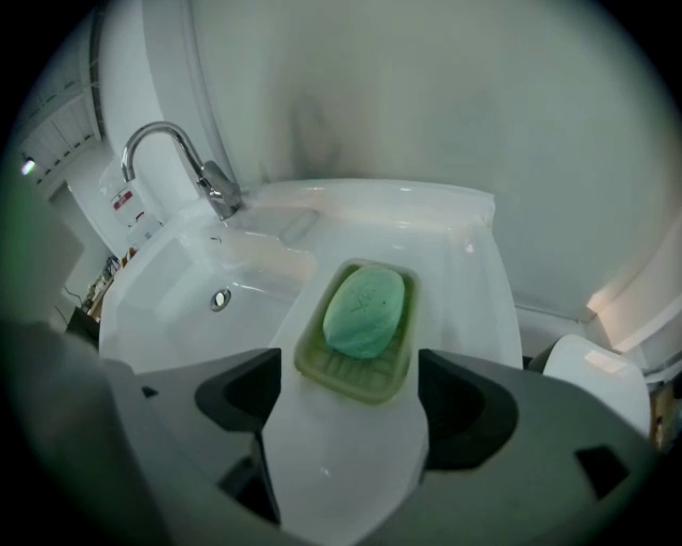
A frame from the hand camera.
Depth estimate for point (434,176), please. 0.277 metres
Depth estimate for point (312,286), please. 0.185 metres
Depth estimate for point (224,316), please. 0.318 metres
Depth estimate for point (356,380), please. 0.100 metres
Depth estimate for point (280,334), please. 0.151 metres
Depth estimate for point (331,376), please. 0.104 metres
